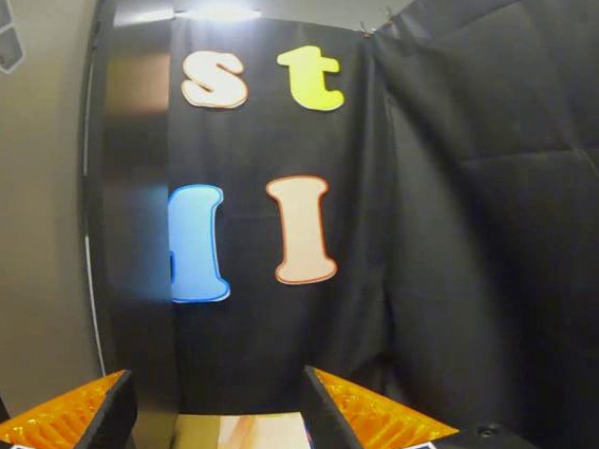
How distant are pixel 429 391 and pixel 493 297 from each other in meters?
0.305

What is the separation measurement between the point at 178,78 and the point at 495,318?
992 mm

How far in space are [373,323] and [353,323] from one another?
2.24 inches

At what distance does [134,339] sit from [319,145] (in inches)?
29.88

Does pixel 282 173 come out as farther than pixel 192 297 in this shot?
Yes

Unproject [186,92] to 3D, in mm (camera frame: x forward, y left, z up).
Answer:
(799, 281, 402)

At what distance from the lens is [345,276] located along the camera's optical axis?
916 mm

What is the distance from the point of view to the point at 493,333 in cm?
57.1

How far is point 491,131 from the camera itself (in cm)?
59.5

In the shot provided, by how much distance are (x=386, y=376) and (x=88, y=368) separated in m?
0.840

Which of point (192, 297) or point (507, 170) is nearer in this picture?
point (507, 170)

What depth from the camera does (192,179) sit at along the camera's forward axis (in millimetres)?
775

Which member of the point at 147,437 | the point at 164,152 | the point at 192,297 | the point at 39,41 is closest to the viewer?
the point at 39,41

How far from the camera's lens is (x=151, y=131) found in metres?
0.433

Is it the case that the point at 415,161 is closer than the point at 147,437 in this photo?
No

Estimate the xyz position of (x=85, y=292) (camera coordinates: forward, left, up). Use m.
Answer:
(0.244, 0.182, -0.067)

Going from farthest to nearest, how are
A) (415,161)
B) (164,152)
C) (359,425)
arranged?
(415,161) → (164,152) → (359,425)

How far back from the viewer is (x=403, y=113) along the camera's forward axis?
89.6 cm

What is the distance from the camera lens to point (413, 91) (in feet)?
2.760

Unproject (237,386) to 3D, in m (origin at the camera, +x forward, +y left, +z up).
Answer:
(0.767, 0.139, -0.470)

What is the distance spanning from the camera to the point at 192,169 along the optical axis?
0.779m

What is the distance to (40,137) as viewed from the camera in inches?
6.90

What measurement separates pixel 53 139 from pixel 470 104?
763mm
